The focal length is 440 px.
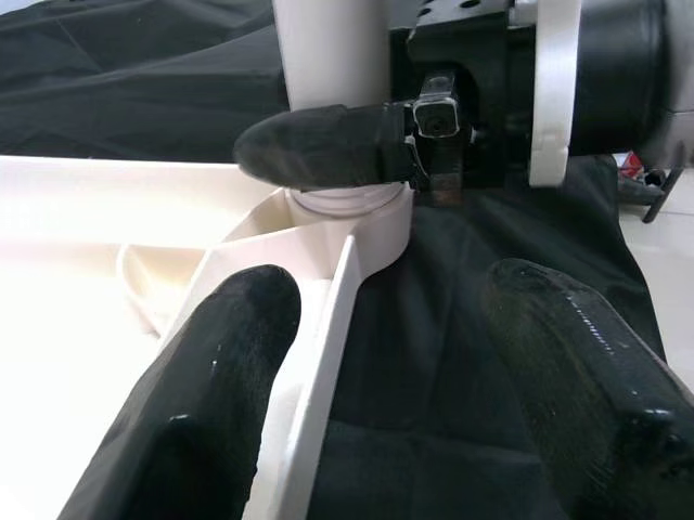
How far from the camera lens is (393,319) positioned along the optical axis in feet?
0.669

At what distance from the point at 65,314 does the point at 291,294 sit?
0.540ft

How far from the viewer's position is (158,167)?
20.5 centimetres

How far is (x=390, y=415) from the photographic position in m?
0.173

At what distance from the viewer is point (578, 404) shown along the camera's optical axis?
62mm

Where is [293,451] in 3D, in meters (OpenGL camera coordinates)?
(-0.016, -0.051, -0.113)

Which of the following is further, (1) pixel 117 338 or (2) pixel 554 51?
(1) pixel 117 338

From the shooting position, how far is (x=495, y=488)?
0.150 metres

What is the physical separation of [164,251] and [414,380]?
133 millimetres

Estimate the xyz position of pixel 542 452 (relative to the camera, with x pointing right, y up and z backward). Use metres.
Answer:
(0.032, -0.032, -0.072)

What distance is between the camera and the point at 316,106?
0.485 feet

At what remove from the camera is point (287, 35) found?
14.1 cm

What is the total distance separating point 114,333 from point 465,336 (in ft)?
0.519

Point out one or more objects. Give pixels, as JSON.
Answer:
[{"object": "rim wall", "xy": [326, 359]}]

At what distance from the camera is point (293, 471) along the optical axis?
11.3 centimetres

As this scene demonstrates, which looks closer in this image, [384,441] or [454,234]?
[384,441]

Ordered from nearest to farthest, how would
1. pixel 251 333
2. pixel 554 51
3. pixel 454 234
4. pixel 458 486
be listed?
pixel 251 333, pixel 554 51, pixel 458 486, pixel 454 234

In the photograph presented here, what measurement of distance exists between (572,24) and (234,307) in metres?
0.101
